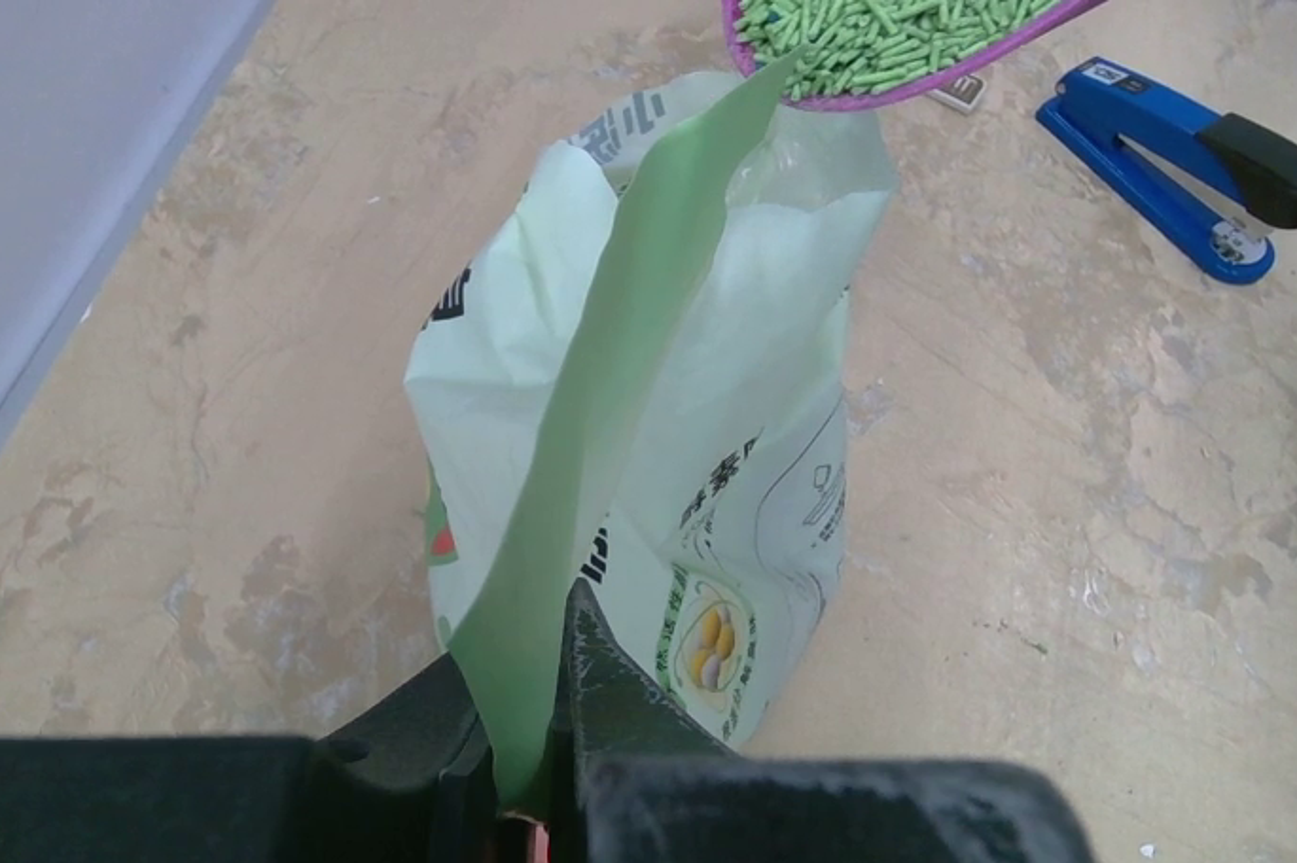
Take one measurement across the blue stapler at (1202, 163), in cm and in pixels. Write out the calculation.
Real size: about 13.6 cm
Edge pixels: (1085, 62), (1278, 228)
Apparent size = sqrt((1278 - 1085)^2 + (228 - 62)^2) = 255 px
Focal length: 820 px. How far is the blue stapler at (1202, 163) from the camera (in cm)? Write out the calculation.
Depth = focal length * real size / apparent size = 820 * 13.6 / 255 = 43.7 cm
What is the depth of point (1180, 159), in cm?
42.4
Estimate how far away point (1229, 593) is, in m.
0.374
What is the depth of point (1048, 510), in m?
0.396
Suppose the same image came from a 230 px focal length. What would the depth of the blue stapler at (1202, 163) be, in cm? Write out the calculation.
Depth = focal length * real size / apparent size = 230 * 13.6 / 255 = 12.3 cm
